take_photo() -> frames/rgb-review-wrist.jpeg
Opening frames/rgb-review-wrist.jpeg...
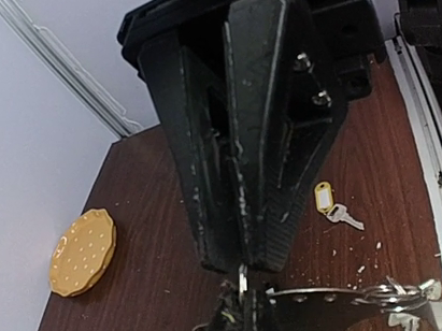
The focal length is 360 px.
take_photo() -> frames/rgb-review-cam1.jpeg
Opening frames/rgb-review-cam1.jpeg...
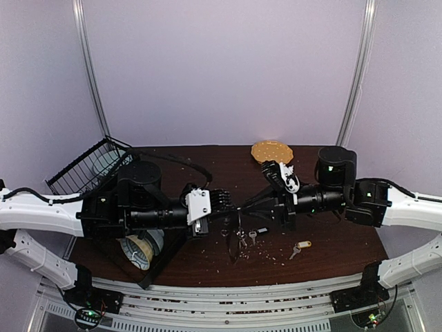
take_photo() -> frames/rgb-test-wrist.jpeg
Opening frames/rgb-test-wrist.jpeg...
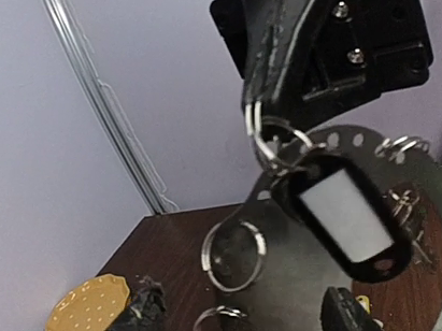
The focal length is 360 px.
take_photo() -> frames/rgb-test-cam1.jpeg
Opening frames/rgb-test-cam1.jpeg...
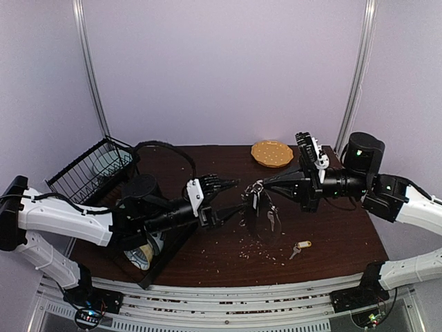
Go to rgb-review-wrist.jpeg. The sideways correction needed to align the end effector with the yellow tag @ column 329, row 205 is 11 cm to the right.
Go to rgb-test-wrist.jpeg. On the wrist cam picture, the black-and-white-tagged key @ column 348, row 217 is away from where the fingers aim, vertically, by 3 cm up.
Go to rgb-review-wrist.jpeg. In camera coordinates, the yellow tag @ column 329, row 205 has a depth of 44 cm.
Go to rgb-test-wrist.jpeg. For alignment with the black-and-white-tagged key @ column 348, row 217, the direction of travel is right.
